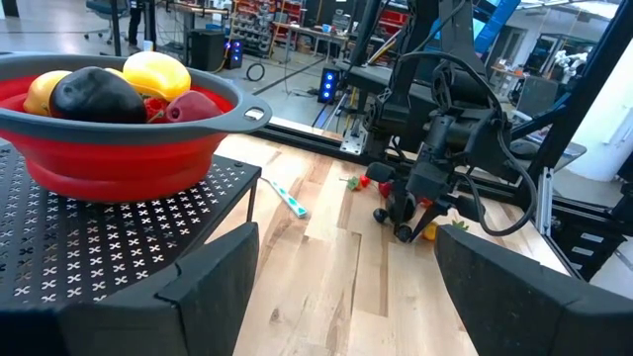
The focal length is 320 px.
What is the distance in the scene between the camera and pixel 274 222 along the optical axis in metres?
0.407

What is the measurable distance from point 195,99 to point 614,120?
4097 millimetres

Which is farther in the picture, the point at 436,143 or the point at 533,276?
the point at 436,143

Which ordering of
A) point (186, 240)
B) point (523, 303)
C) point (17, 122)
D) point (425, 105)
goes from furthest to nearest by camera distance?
point (425, 105)
point (186, 240)
point (17, 122)
point (523, 303)

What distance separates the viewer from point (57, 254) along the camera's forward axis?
190 mm

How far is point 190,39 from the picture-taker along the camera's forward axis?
3107 mm

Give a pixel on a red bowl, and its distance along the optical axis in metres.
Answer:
(120, 148), 0.190 metres

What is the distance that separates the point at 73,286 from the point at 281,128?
480 mm

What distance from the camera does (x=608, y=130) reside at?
309.6 cm

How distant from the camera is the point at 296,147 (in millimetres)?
586

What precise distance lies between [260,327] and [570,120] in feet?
2.195

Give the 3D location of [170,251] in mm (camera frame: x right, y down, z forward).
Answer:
(-99, 47, 212)

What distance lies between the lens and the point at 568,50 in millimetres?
3166

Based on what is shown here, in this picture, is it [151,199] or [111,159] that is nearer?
[111,159]

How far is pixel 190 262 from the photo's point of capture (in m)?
0.075

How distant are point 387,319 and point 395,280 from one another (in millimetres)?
56

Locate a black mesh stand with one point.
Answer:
[99,246]

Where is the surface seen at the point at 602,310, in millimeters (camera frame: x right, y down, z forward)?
(49, 22, 55)

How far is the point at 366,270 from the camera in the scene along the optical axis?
0.371 m
